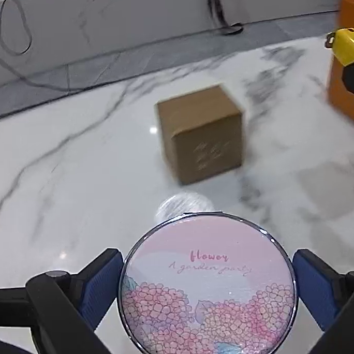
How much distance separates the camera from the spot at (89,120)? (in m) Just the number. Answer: 0.394
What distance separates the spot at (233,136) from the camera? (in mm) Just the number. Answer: 298
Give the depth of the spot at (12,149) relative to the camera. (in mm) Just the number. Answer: 379
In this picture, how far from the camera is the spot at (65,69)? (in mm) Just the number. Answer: 1287
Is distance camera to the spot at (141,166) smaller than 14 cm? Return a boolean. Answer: False
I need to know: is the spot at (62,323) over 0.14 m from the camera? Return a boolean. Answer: False
